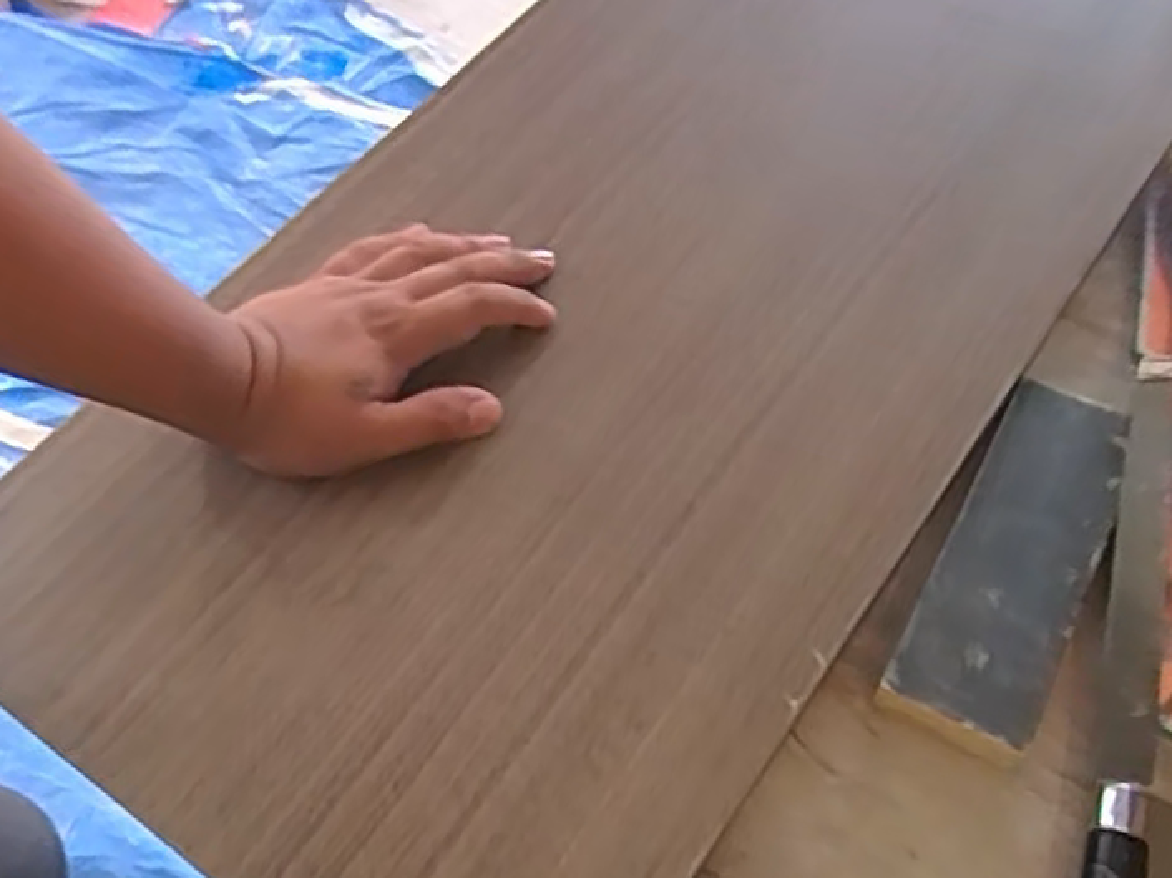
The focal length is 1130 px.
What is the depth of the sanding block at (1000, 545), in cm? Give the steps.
Edges: (1098, 403), (949, 737)
Real size ≈ 15.4 cm
Size in the image = √((1098 - 949)² + (737 - 403)²) = 366 px
Distance from the camera = focal length × real size / size in the image = 1130 × 15.4 / 366 = 47.5 cm
